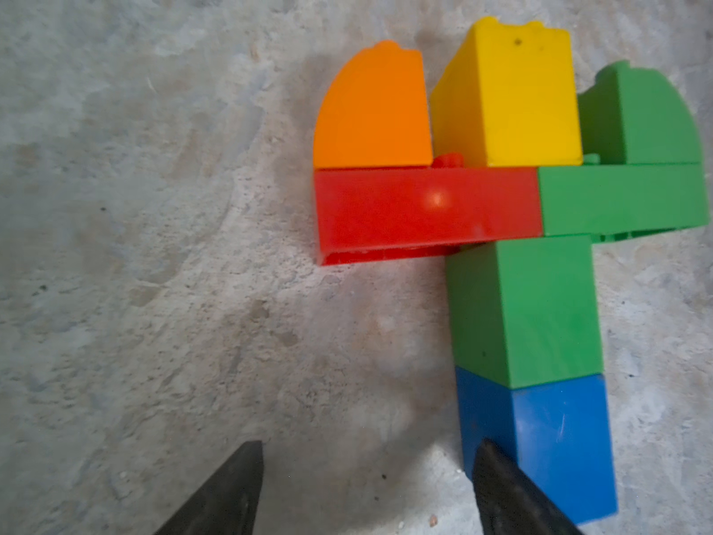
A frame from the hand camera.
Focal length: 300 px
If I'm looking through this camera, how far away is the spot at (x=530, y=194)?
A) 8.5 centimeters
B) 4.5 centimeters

A)

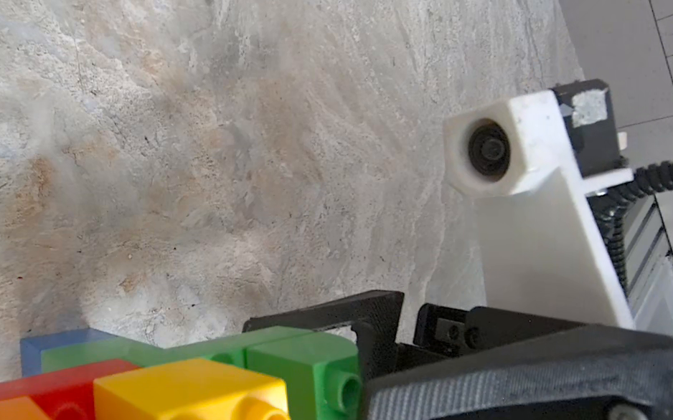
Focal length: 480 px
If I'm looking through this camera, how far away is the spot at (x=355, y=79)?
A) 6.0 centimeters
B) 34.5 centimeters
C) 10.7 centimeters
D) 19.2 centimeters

B)

